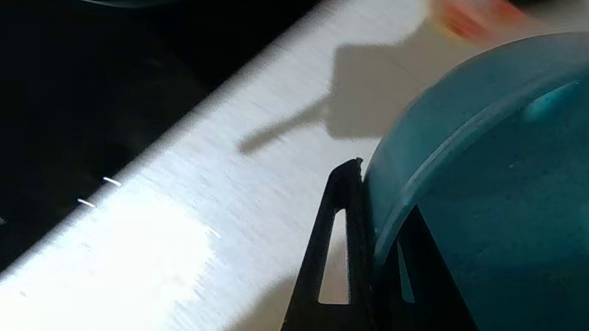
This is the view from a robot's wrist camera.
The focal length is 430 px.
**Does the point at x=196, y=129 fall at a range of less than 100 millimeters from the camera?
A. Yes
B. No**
B.

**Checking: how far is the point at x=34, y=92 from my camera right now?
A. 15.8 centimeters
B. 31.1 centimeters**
B.

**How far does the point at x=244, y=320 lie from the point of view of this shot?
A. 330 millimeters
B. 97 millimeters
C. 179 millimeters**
A.

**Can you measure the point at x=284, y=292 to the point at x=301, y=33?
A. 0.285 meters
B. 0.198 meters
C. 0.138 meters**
B.

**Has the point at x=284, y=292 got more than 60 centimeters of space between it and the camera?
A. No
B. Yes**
A.

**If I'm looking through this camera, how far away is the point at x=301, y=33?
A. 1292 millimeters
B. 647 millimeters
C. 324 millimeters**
C.

